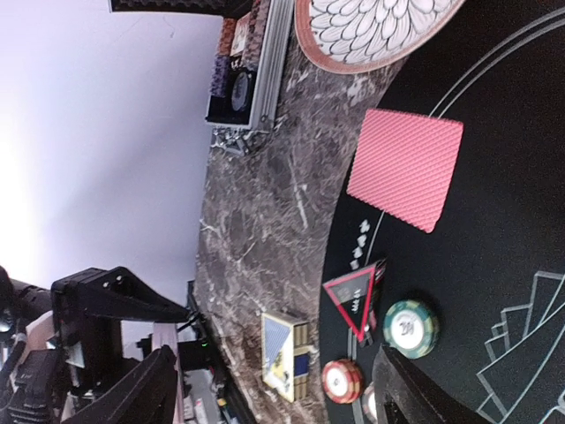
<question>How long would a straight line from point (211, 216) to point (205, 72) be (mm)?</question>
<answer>Close to 308 mm.</answer>
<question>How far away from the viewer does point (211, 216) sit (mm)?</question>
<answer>Looks like 572 mm.</answer>
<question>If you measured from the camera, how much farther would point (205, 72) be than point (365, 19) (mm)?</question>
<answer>Around 377 mm deeper.</answer>
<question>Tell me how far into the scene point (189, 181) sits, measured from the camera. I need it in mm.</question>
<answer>I'd say 656 mm.</answer>
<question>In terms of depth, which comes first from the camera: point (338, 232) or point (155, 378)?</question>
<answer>Closer: point (155, 378)</answer>
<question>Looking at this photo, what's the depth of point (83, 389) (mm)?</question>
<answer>That's 182 mm.</answer>
